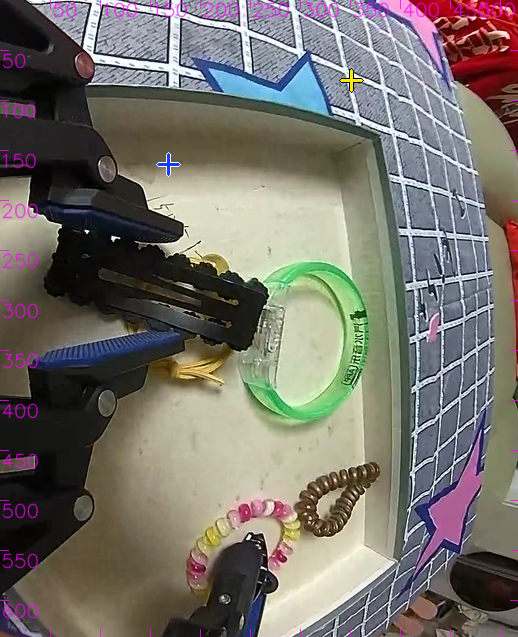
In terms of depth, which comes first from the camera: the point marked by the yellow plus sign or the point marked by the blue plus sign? The point marked by the blue plus sign
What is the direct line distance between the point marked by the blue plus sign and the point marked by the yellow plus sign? 162 mm
